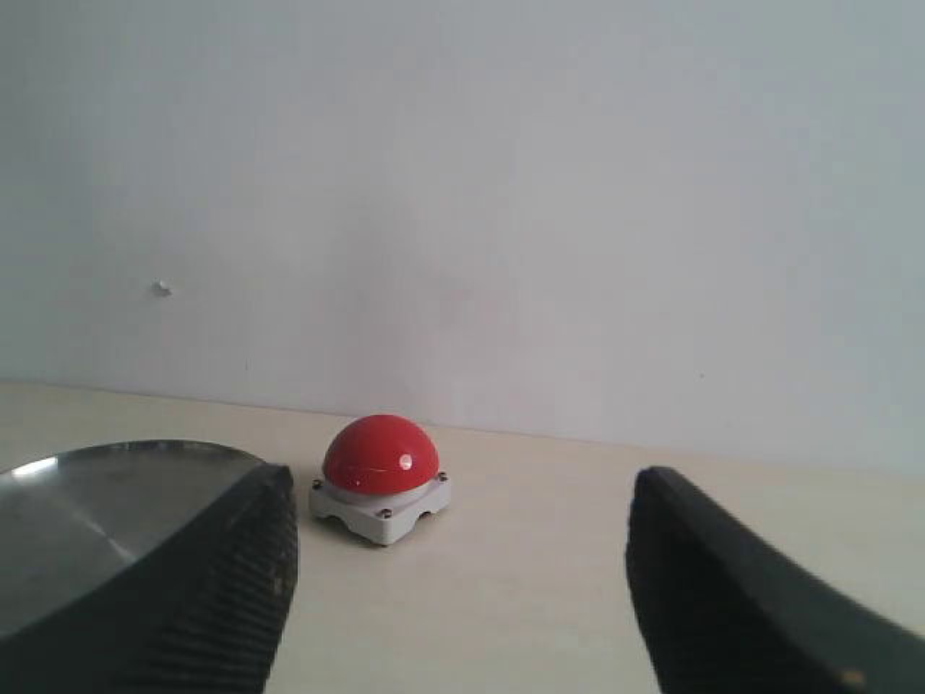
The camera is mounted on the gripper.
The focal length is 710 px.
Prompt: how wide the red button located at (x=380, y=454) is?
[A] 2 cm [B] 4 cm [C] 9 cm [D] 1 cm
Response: C

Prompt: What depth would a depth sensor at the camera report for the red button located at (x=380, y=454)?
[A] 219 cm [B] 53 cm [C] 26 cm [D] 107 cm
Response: B

